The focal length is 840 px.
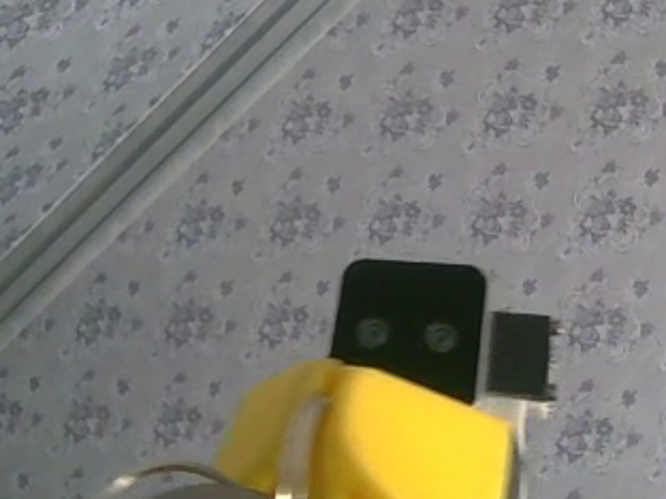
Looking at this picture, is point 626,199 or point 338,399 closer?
point 338,399

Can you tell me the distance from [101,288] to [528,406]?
0.62 metres

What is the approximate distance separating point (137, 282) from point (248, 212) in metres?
0.12

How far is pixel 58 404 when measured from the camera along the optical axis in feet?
2.60

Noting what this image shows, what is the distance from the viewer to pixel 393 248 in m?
0.69

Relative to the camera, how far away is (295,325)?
721 millimetres

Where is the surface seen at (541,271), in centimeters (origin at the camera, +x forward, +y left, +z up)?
(65.2, -16.6, -1.8)

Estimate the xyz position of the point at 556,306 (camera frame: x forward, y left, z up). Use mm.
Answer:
(647, -176, -45)

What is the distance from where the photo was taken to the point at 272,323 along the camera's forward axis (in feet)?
2.39

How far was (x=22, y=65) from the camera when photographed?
0.59m

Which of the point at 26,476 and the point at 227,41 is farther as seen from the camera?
the point at 26,476

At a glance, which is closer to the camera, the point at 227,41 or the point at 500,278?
the point at 500,278

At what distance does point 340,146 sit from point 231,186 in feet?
0.34

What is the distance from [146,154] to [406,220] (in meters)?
0.23

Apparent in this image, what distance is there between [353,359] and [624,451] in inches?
18.71

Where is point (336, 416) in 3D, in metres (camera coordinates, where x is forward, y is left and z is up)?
(0.122, -0.001, -0.024)

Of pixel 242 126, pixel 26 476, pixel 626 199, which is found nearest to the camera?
pixel 626 199

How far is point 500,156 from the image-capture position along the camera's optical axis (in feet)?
2.19

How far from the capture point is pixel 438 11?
69.1 cm

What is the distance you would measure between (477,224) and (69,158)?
1.099 feet

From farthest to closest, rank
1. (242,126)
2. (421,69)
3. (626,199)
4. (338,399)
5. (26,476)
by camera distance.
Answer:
(26,476) > (242,126) > (421,69) > (626,199) > (338,399)

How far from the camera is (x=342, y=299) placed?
0.23 metres

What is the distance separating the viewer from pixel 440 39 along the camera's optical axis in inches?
27.13
